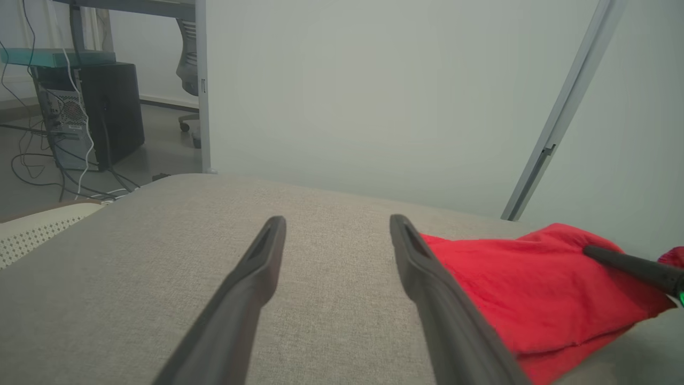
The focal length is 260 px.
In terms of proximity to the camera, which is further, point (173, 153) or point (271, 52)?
point (173, 153)

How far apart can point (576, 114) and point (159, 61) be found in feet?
10.34

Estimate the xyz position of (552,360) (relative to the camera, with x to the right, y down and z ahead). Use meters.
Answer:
(0.195, 0.143, 0.231)

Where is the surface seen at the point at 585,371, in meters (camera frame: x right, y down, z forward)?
(0.237, 0.162, 0.240)

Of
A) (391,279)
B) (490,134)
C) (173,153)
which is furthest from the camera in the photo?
(173,153)

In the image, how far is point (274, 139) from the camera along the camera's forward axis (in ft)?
2.55

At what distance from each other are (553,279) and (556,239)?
0.06 metres

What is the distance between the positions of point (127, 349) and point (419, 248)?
23.6 centimetres

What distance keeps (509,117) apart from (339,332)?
0.77 metres

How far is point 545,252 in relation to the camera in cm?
29.5

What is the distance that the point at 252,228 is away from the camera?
34.6cm

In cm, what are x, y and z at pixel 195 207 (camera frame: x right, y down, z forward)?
(-21.0, 0.4, 37.5)

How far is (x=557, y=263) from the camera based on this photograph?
277 mm

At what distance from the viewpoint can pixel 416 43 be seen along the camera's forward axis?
2.132 feet

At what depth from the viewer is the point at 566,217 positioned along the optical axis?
0.85 metres

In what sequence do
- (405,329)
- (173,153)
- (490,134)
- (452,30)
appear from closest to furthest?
(405,329) < (452,30) < (490,134) < (173,153)

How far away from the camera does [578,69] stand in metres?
0.66

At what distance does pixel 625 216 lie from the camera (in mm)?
831

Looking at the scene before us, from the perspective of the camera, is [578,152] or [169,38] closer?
[578,152]

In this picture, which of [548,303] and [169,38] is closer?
[548,303]

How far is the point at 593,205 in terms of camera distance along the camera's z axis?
0.82 metres

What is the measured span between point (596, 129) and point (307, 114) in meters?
0.83

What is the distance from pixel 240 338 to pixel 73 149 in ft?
4.92
